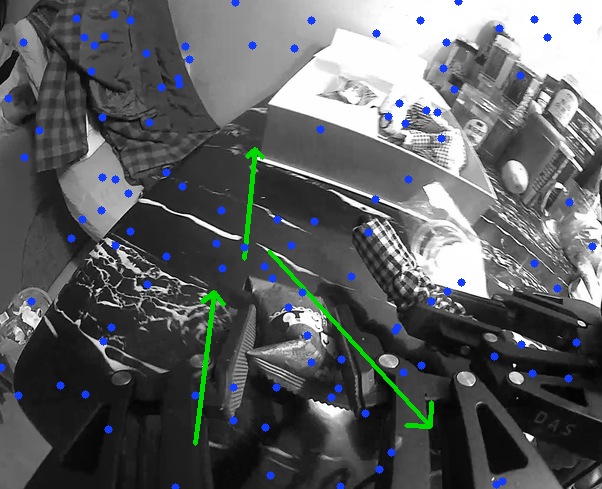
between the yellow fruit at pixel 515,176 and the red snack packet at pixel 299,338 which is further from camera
the yellow fruit
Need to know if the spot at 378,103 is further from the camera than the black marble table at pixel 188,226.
yes
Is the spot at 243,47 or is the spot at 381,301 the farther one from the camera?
the spot at 243,47
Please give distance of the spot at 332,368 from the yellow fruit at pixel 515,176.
452mm
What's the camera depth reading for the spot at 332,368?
98mm
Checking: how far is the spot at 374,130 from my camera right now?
250mm
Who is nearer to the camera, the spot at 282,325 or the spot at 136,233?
the spot at 282,325
